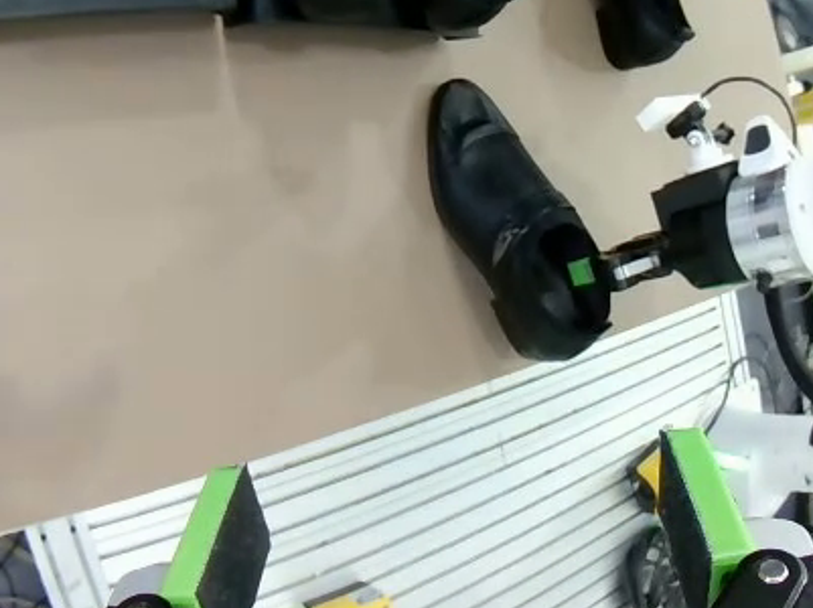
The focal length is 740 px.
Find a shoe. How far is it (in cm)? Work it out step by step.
Location: (530, 244)
Edges: (437, 90), (584, 349)
Span in the image = sqrt((584 - 437)^2 + (349 - 90)^2) = 298 px
Physical span ≈ 26.9 cm
Depth = focal length * physical span / span in the image = 740 * 26.9 / 298 = 66.8 cm
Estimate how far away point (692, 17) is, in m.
0.94
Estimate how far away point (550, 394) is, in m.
0.91
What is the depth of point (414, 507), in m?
0.78
